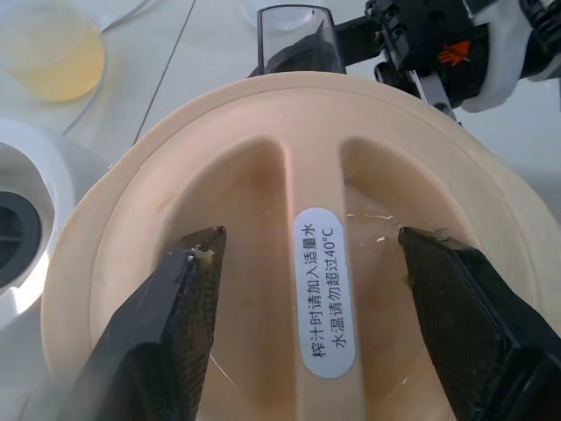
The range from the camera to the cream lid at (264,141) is 0.108m.
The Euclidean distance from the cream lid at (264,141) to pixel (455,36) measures 0.094m.
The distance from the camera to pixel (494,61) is 0.146m.
